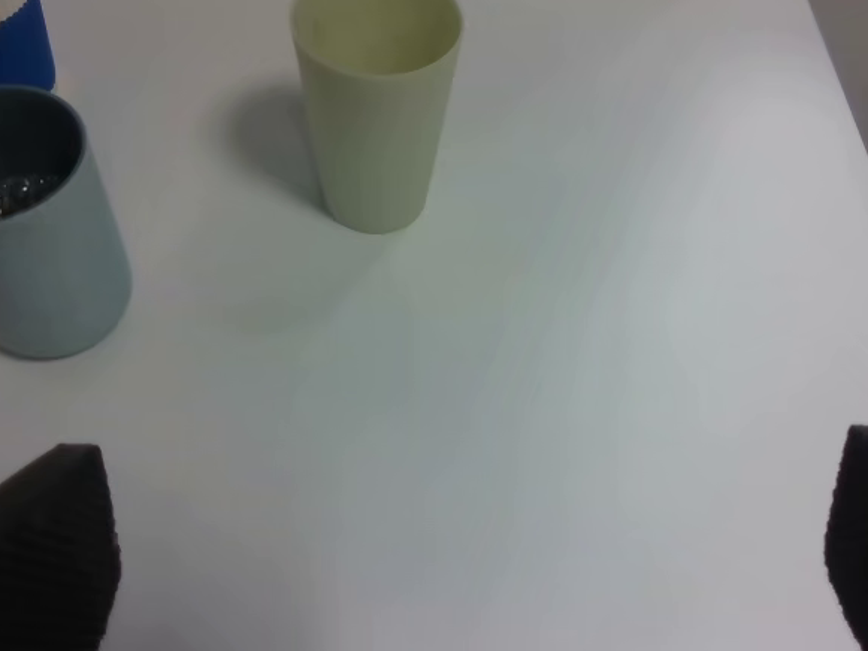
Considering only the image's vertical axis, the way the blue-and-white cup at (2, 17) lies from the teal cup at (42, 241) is up.
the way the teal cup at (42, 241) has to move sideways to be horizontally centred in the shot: right.
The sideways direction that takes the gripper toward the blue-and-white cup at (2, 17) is left.
